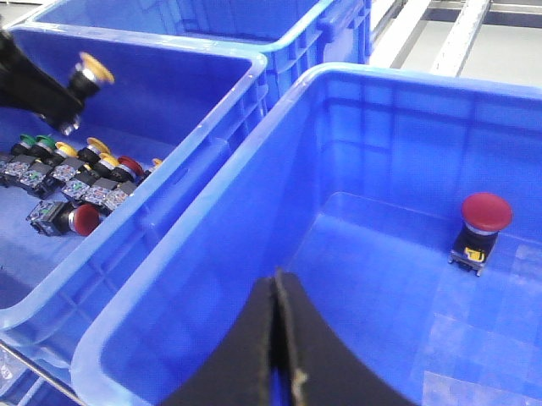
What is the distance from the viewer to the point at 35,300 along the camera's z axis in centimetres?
24.3

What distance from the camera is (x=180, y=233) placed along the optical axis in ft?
0.858

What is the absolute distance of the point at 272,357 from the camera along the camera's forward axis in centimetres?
8.3

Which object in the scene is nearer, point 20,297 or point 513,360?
point 513,360

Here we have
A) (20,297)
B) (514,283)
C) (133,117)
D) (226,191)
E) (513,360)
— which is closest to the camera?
(226,191)

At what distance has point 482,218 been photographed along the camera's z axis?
33.1 centimetres

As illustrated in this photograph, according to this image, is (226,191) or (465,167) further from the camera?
(465,167)

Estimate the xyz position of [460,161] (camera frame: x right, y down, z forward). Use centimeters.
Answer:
(16.2, -2.9, 36.4)

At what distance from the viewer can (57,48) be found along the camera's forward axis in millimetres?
556

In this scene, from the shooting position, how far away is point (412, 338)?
13.73 inches

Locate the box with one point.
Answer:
(253, 277)

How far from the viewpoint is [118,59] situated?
0.505 meters

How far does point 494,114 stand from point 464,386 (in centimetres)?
20.7

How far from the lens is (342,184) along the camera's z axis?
459 mm

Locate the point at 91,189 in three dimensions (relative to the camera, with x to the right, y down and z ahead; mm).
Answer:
(-221, -6, 504)

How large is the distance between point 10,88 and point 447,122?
375mm

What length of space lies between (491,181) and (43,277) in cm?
46.6

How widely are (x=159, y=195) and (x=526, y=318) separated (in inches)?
12.17
